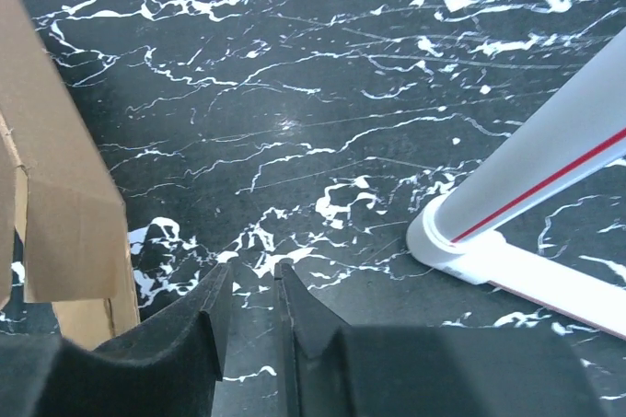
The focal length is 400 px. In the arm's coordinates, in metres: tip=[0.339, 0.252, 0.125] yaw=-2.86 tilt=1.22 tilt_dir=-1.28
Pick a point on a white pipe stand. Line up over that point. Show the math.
White pipe stand: at (599, 117)
Where the gripper would land: (261, 310)
Error right in the image ~ 0.090 m
Error up in the image ~ 0.024 m
Image right, in the arm's axes = (cos(yaw), sin(yaw)) = (cos(-2.86), sin(-2.86)) = (-0.961, -0.278)
Image up, in the arm's axes = (-sin(yaw), cos(yaw)) = (0.278, -0.961)
Move = error right * image right + error up * image up = 0.090 * (-0.961, -0.278) + 0.024 * (0.278, -0.961) = (-0.080, -0.048) m
New position = tip + move = (0.339, 0.252) + (-0.080, -0.048) = (0.259, 0.204) m
Distance to move = sqrt((-0.080)**2 + (-0.048)**2) = 0.093 m
Lined up to begin with (within 0.02 m)? 0.093 >= 0.02, so no
